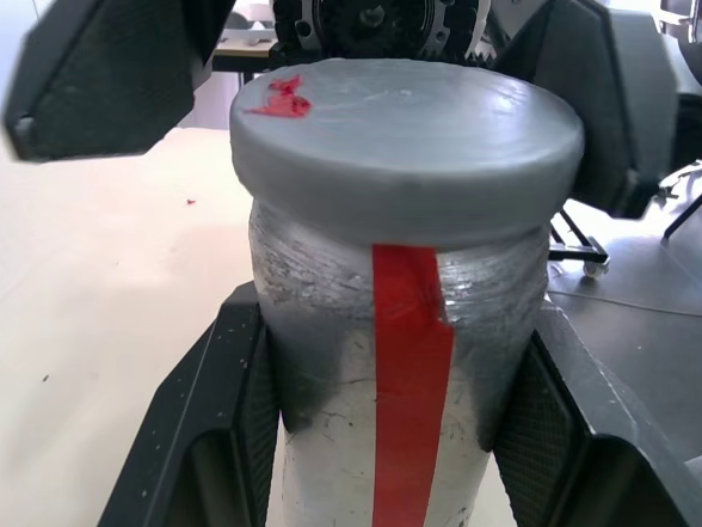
I'm checking: the jar @ (399,436) further than 12 centimetres from the camera?
No
Distance of the surface at (313,448) from the lens? Don't use digits.
Eight centimetres
The surface at (506,245) is how far from the camera? Don't use digits.
Six centimetres
is the surface at (512,316) further away than 2.7 centimetres from cam
Yes
Could you estimate how far the surface at (393,471) is from the camera? Don't use digits.
Seven centimetres
What's the depth of the surface at (330,447) in this frame? Don't use digits.
Seven centimetres
